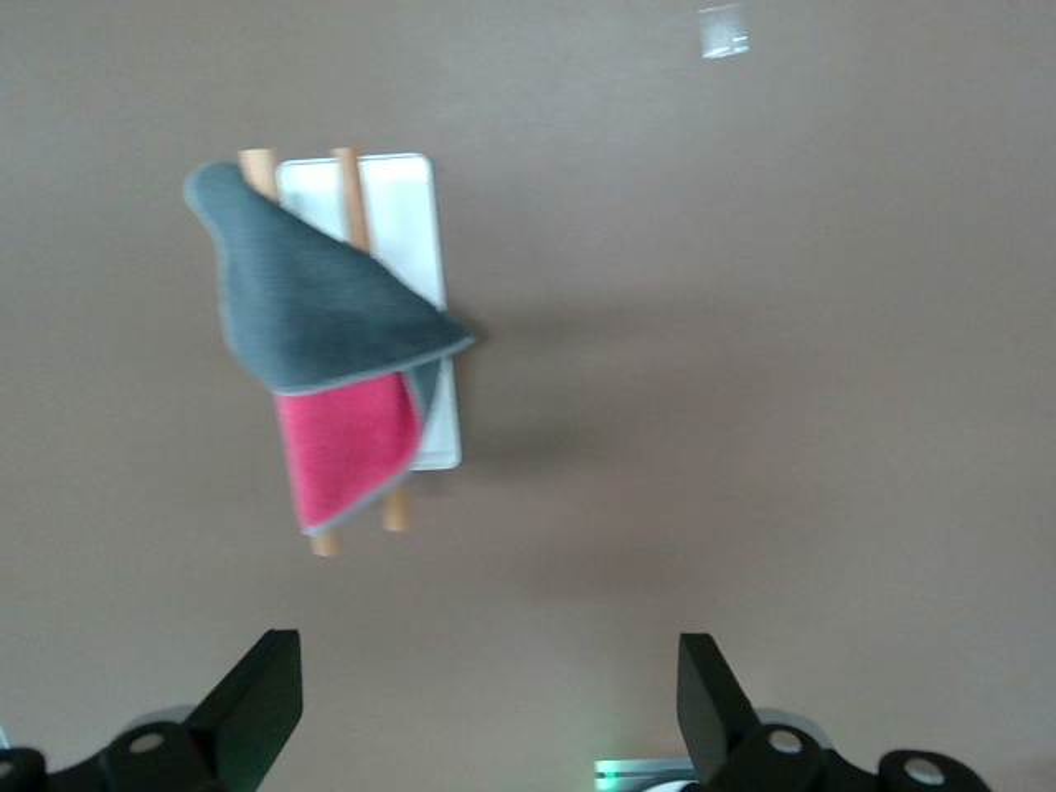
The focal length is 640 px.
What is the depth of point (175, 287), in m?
0.479
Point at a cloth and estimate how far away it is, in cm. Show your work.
Location: (347, 347)
Edges: (236, 359), (409, 289)
Span in the image = √((409 − 236)² + (359 − 289)²) = 187 px
Real span ≈ 10.7 cm
Distance from the camera = focal length × real span / span in the image = 640 × 10.7 / 187 = 36.6 cm
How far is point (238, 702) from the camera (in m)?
0.117
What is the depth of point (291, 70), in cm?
43.2
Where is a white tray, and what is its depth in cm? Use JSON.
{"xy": [398, 180], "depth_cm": 44.8}
